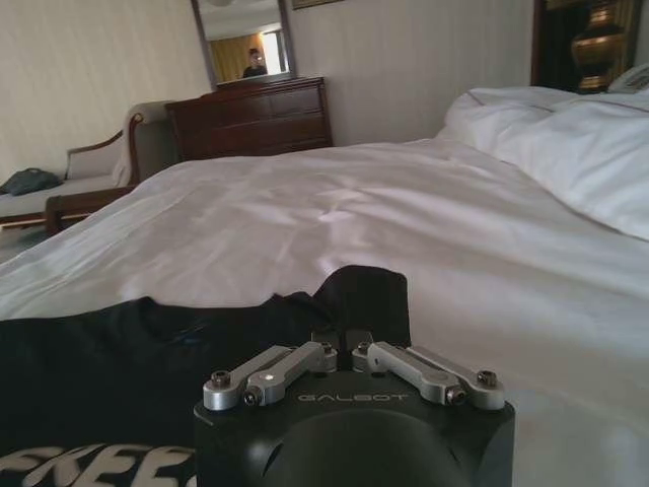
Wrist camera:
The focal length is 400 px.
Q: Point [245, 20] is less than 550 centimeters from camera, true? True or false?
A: true
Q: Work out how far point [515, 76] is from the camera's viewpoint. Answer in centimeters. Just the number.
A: 304.5
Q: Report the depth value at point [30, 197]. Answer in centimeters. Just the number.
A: 299.7
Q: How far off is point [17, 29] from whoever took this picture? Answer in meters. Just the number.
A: 3.152
